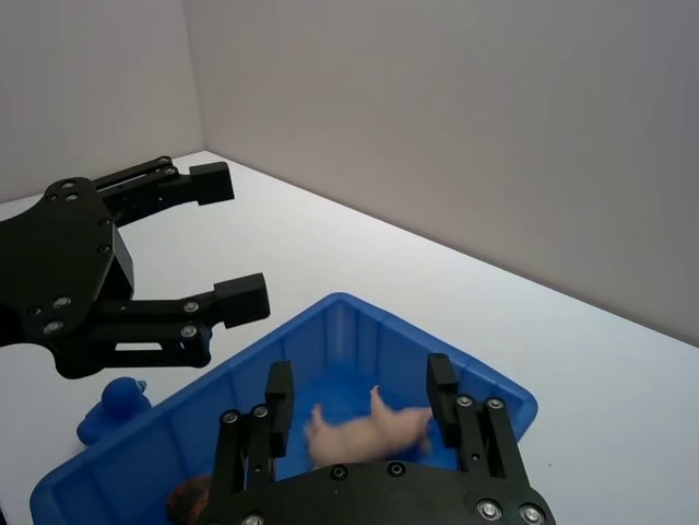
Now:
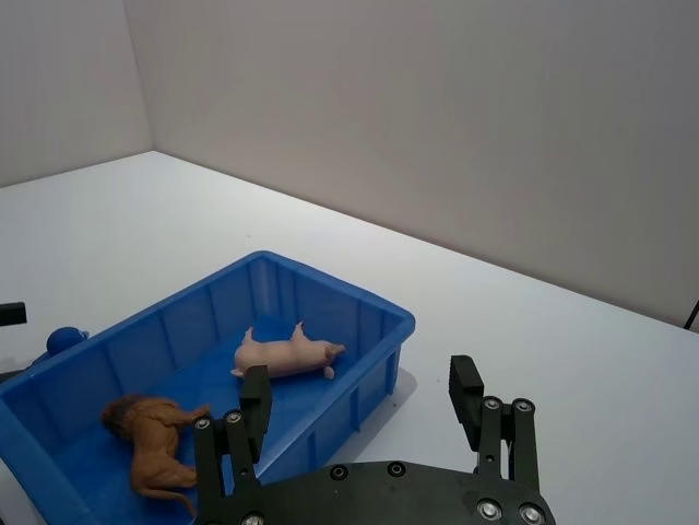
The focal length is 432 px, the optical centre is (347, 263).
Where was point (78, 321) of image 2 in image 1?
hidden
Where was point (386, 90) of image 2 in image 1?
[477, 100]
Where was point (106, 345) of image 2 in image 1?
[171, 417]
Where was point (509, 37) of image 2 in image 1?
[649, 43]
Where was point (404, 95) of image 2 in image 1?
[500, 107]
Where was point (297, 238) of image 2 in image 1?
[365, 262]
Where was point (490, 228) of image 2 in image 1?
[594, 264]
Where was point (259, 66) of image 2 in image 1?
[327, 66]
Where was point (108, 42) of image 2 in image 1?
[164, 36]
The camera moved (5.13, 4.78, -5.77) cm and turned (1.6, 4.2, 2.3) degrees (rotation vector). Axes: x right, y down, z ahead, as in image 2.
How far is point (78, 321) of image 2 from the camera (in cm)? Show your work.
Match in image 1: hidden, so can't triangulate
Depth by eye: about 44.5 cm
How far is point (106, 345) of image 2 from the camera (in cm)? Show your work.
Match in image 1: (171, 417)
Lens distortion: small
With the camera's turn undone = (171, 417) rotated by (-1.6, -4.2, -2.3) degrees = (138, 444)
Parallax in y = 444 - 345 = 99 px
Pixels from centre = 444 - 263 = 181 px
Depth = (focal length * move down - pixels from centre * move ahead) / parallax = (432 * 4.78 - 181 * (-5.77)) / 99 = (2064.96 - (-1044.37)) / 99 = 3109.33 / 99 = 31.4 cm
